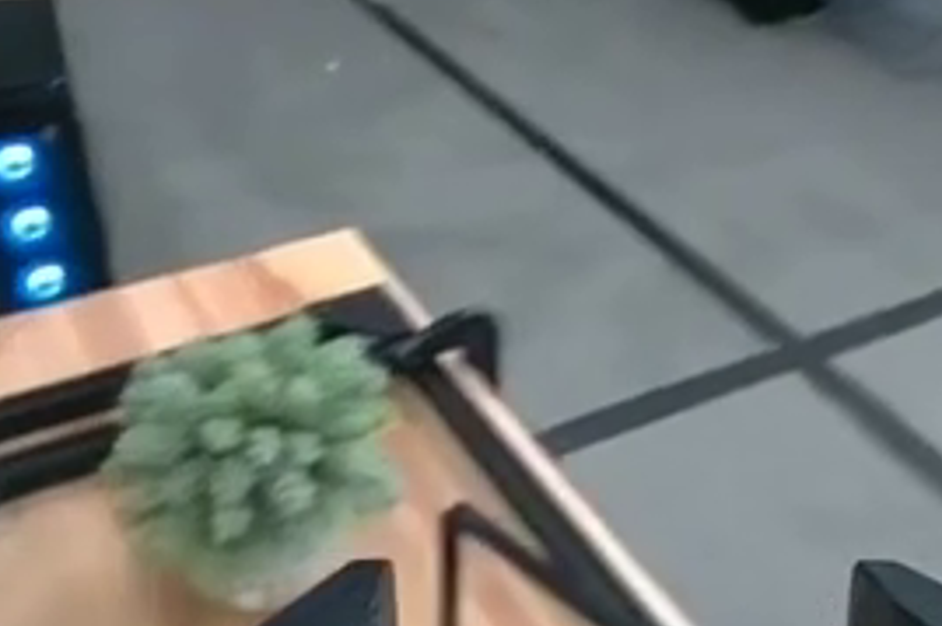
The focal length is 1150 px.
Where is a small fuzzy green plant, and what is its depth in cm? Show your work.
Position in the image: (250, 470)
Edge pixels: (118, 499), (389, 418)
Apparent size = sqrt((389 - 118)**2 + (499 - 418)**2) = 283 px
True size ~ 13.9 cm
Depth = focal length * true size / apparent size = 1150 * 13.9 / 283 = 56.5 cm
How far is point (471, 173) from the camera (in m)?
2.822
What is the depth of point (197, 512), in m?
0.546
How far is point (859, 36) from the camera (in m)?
3.574
